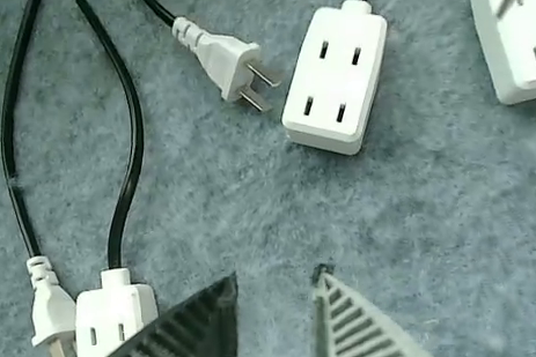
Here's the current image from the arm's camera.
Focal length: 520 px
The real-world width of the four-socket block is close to one inch.
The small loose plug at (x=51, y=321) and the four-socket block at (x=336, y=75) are six inches apart.
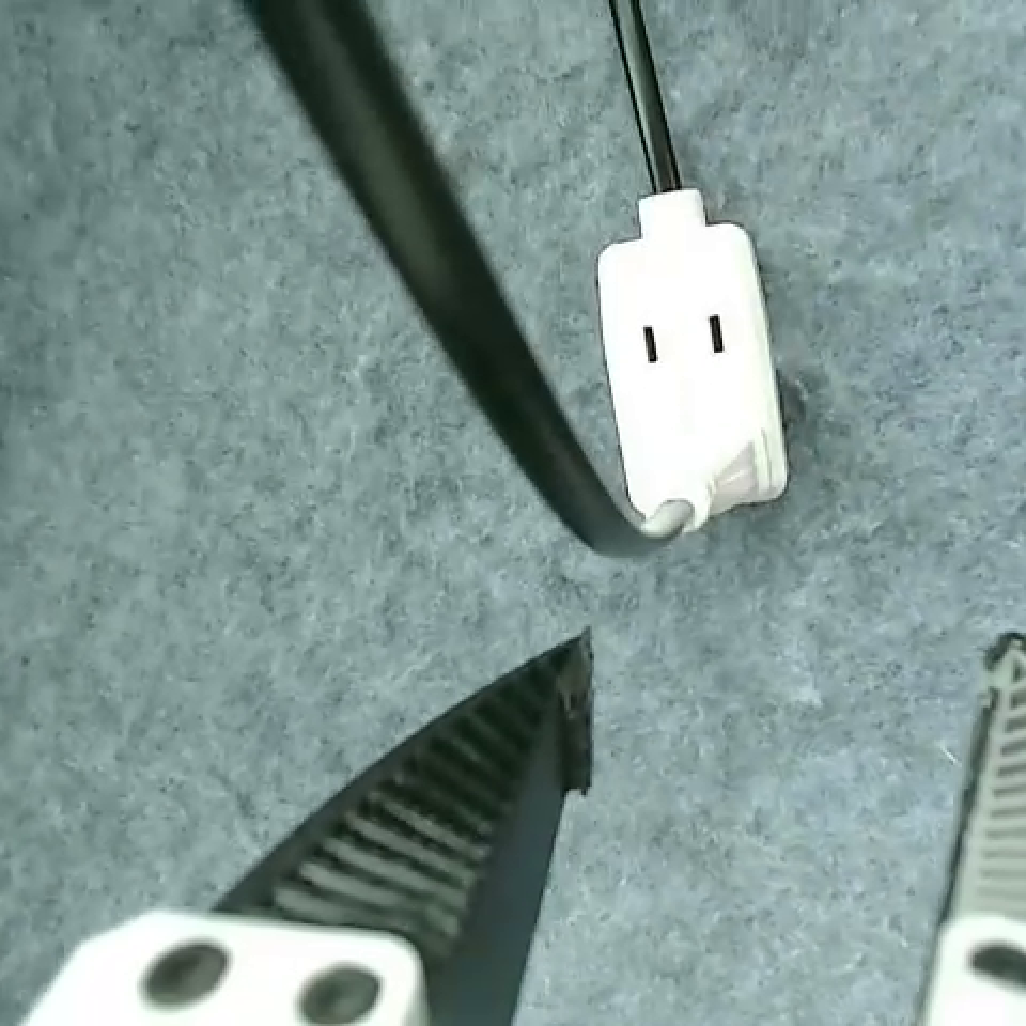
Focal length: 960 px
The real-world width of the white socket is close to one inch.
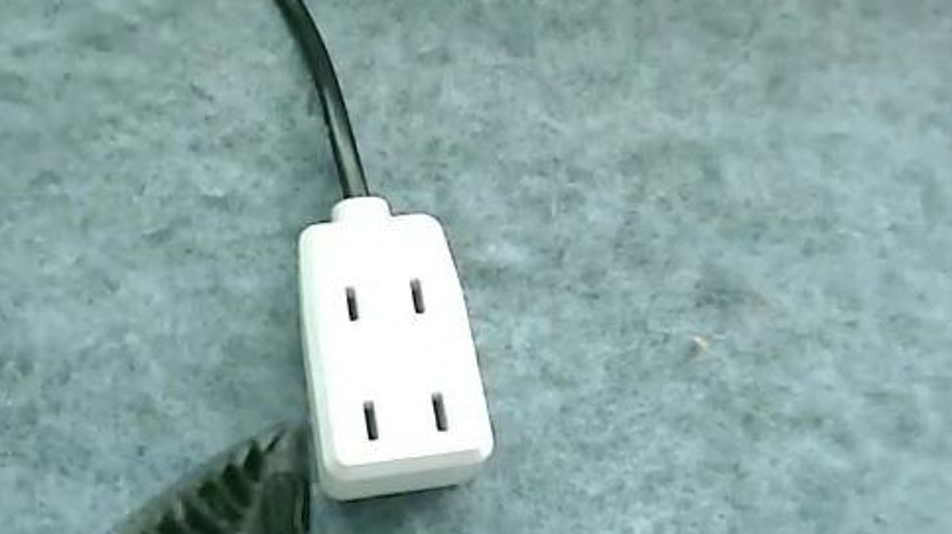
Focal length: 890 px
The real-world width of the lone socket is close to one inch.
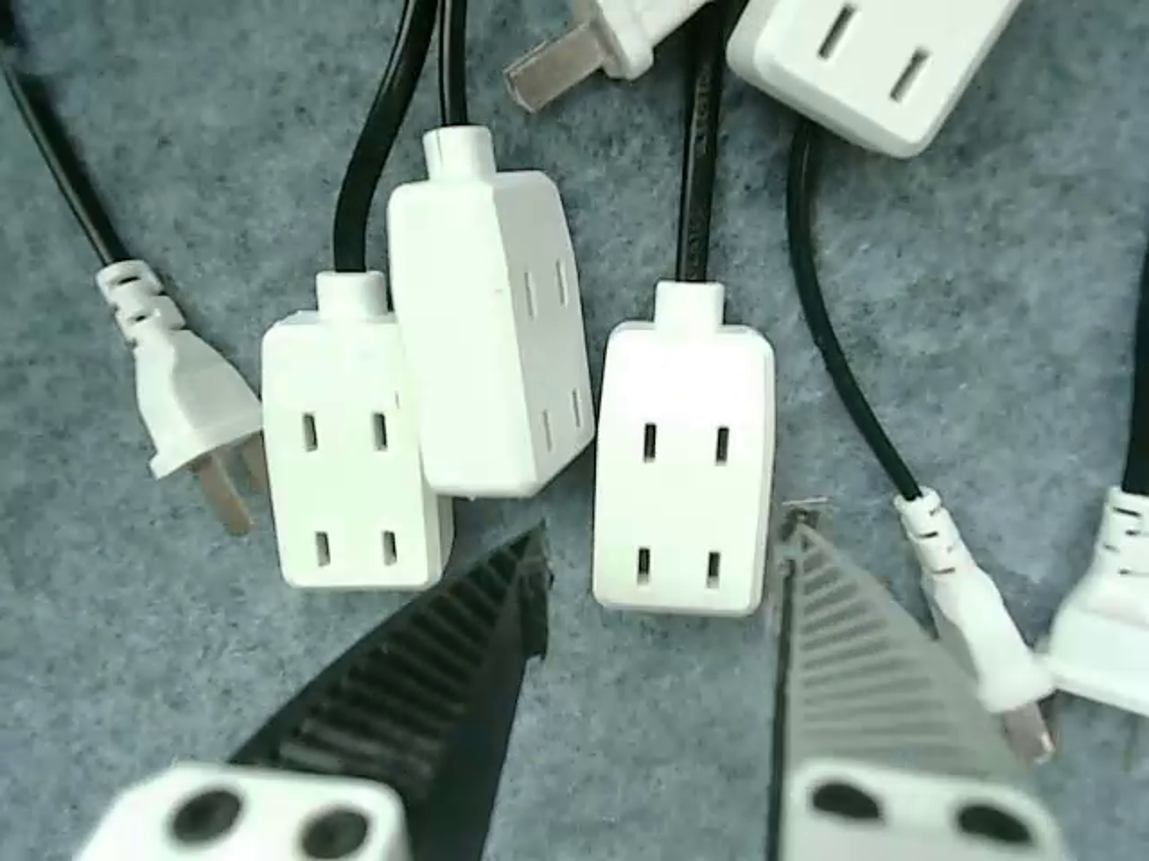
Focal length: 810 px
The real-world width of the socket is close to one inch.
